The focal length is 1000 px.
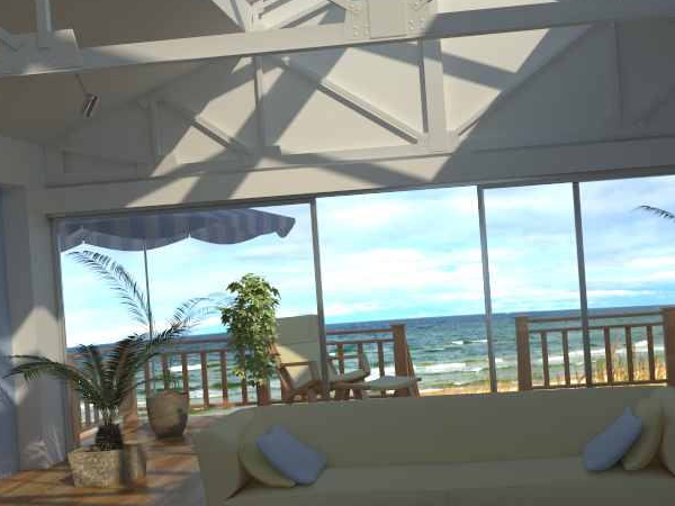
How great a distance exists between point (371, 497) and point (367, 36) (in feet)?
7.00

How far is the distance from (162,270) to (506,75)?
10.3ft

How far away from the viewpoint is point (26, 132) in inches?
302

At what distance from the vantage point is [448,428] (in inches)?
206

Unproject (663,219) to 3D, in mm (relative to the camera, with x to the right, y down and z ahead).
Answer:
(2466, -251, 7479)

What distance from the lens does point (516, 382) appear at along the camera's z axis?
25.0ft

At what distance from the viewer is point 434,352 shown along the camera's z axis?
46.9 feet

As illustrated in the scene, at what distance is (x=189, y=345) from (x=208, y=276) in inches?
23.0

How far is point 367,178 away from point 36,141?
2637 millimetres

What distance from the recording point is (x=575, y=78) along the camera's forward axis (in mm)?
7616

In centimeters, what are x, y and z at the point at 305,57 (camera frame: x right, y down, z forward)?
(-25, -154, 793)

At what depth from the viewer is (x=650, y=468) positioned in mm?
4653

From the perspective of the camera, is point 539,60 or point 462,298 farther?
point 462,298

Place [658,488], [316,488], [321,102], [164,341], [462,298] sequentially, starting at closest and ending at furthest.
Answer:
1. [658,488]
2. [316,488]
3. [164,341]
4. [321,102]
5. [462,298]

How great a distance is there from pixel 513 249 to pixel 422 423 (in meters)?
2.70

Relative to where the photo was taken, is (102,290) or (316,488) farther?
(102,290)

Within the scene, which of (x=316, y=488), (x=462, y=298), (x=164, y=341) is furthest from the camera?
(x=462, y=298)

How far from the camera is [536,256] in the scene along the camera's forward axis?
7619 mm

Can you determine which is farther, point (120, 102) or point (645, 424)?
point (120, 102)

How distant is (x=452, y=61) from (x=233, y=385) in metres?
3.09

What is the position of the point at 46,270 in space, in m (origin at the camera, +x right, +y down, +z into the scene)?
(-2.33, 0.14, 8.10)

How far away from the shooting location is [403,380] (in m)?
8.47

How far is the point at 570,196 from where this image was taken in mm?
7581
